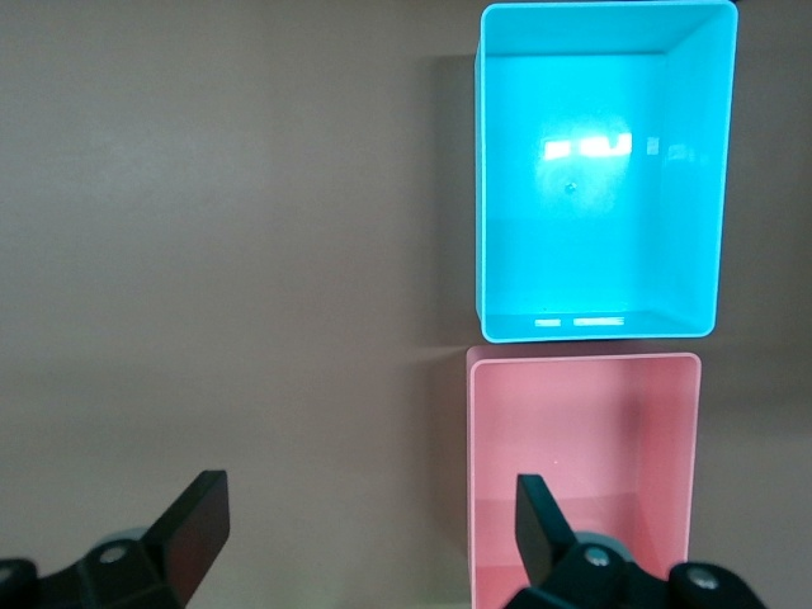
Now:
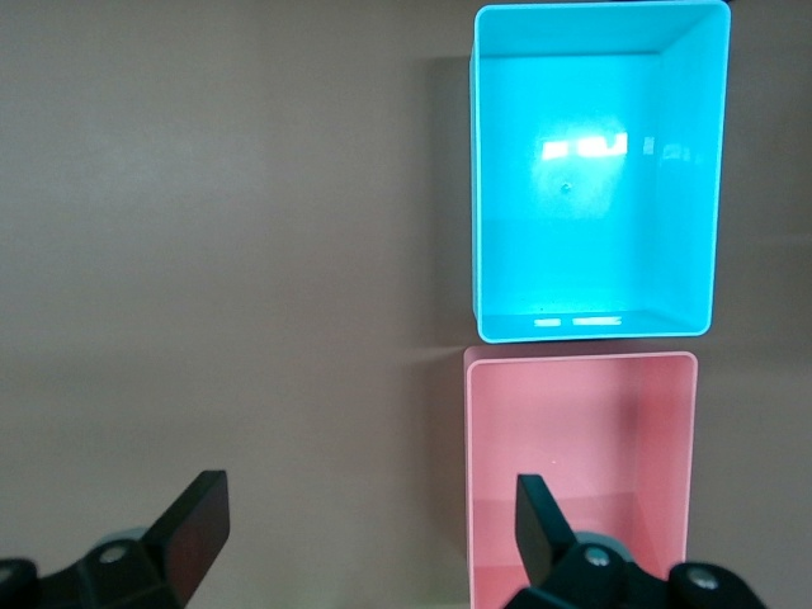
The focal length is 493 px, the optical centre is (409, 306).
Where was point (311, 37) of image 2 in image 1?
[315, 34]
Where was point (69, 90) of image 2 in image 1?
[71, 86]
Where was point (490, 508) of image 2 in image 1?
[492, 507]
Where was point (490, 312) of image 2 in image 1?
[493, 312]
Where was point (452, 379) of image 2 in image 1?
[454, 379]
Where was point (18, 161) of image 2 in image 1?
[20, 157]
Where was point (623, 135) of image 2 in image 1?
[627, 135]
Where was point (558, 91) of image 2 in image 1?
[563, 91]
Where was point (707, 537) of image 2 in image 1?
[709, 537]
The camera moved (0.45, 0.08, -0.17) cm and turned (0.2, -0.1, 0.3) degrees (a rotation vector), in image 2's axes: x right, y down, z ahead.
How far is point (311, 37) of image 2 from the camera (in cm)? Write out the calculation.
Match in image 1: (315, 34)
Lens distortion: small
Corrected for the turn = (315, 34) rotated by (-0.2, 0.1, -0.3) degrees = (315, 37)
Disparity in x = 315 - 311 = 4 px, too small to triangulate
Estimated depth ≈ 54.5 cm
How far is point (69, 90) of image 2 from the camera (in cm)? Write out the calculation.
Match in image 1: (71, 86)
Lens distortion: small
Corrected for the turn = (71, 86) rotated by (-0.2, 0.1, -0.3) degrees = (72, 90)
Disparity in x = 72 - 69 = 3 px, too small to triangulate
Estimated depth ≈ 54.9 cm
